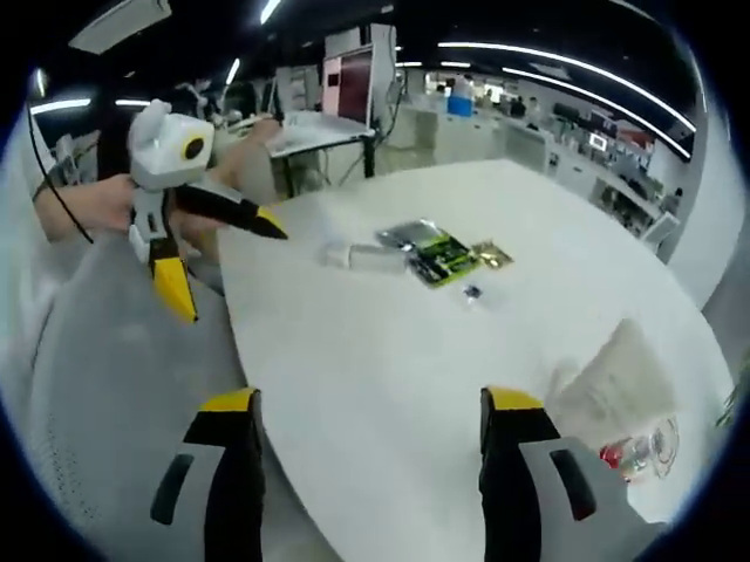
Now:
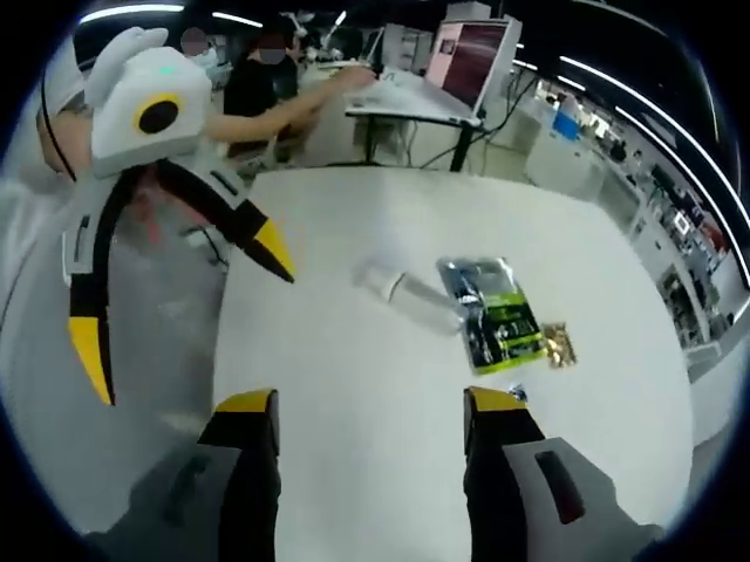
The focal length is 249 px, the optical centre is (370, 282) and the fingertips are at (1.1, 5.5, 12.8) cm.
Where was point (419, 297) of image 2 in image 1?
[371, 253]
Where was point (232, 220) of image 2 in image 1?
[235, 214]
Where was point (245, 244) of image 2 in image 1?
[250, 224]
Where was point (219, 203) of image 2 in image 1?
[226, 203]
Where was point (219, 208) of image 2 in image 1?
[226, 208]
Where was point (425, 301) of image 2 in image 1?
[376, 255]
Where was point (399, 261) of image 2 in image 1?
[345, 242]
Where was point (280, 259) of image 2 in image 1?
[278, 225]
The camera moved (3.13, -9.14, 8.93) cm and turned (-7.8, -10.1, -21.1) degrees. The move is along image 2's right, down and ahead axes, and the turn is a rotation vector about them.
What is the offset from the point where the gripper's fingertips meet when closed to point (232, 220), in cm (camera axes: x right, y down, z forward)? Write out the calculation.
Match in image 1: (235, 214)
Lens distortion: noticeable, but triangulation still works here
Corrected for the turn = (235, 214) rotated by (7.8, 10.1, 21.1) degrees = (319, 146)
Parallax in x = 319 − 232 = 87 px
Pixels from centre = 319 − 370 = -51 px
Depth = (focal length × move right − pixels from centre × move ahead) / parallax = (249 × 3.13 − (-51) × 8.93) / 87 = (779.37 − (-455.43)) / 87 = 1234.8 / 87 = 14.2 cm
Right of the camera ≈ -9.2 cm
Down from the camera ≈ -4.1 cm
Offset = (right, down, depth) − fingertips = (-9.2, -4.1, 14.2) − (1.1, 5.5, 12.8) = (-10.3, -9.6, 1.4) cm
Between the fingers? no
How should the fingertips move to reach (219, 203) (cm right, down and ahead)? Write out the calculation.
Match in image 1: (226, 203)
Lens distortion: noticeable, but triangulation still works here
Corrected for the turn = (226, 203) rotated by (7.8, 10.1, 21.1) degrees = (314, 132)
Parallax in x = 314 − 219 = 95 px
Pixels from centre = 314 − 370 = -56 px
Depth = (focal length × move right − pixels from centre × move ahead) / parallax = (249 × 3.13 − (-56) × 8.93) / 95 = (779.37 − (-500.08)) / 95 = 1279.45 / 95 = 13.5 cm
Right of the camera ≈ -9.9 cm
Down from the camera ≈ -5.2 cm
Offset = (right, down, depth) − fingertips = (-9.9, -5.2, 13.5) − (1.1, 5.5, 12.8) = (-11.0, -10.7, 0.7) cm
Between the fingers? no
